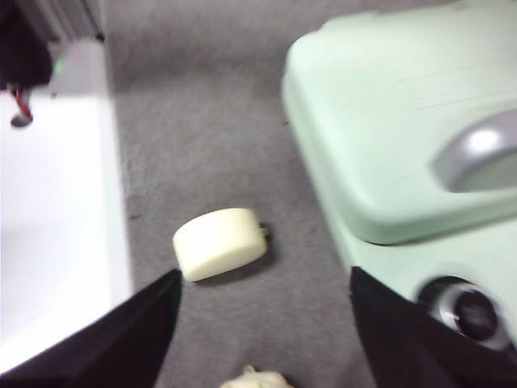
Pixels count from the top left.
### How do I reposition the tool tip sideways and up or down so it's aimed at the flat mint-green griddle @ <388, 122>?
Right by 7.5 cm, then up by 3.1 cm.

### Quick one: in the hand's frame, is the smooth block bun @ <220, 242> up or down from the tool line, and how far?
Down by 4.6 cm.

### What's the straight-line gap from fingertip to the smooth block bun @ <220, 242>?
Approximately 12.3 cm.

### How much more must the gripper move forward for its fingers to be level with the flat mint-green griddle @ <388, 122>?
Approximately 12.0 cm.

